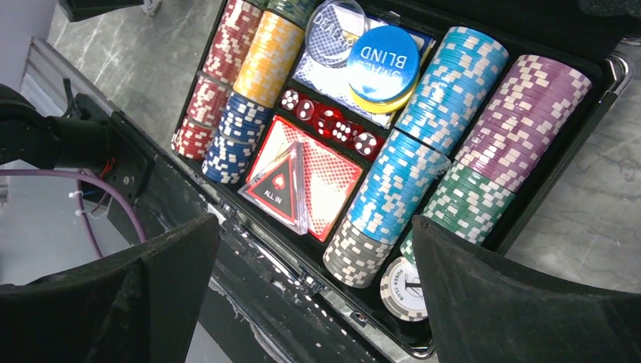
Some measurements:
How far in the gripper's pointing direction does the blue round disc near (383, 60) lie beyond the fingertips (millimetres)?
117 millimeters
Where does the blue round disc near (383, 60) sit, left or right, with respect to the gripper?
Right
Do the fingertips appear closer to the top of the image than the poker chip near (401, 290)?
Yes
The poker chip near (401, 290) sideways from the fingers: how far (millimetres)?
Right 55 millimeters
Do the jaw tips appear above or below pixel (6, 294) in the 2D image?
Above
